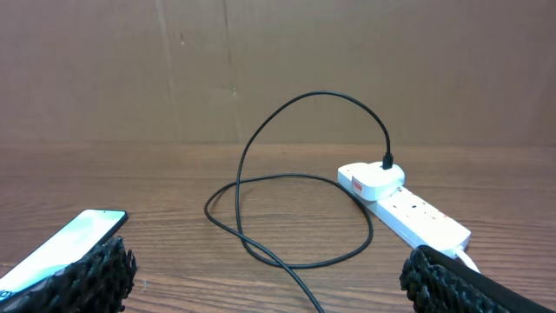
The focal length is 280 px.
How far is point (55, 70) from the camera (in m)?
0.641
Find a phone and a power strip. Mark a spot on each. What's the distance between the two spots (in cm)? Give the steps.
Phone: at (93, 226), depth: about 38.9 cm
Power strip: at (426, 227), depth: about 33.1 cm
Offset in the image plane: about 43.2 cm
Depth offset = 38.9 - 33.1 = 5.8 cm
Distance = sqrt(offset in the image plane^2 + depth offset^2) = sqrt(43.2^2 + 5.8^2) = 43.6 cm
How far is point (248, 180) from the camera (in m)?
0.500
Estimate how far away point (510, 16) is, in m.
0.483
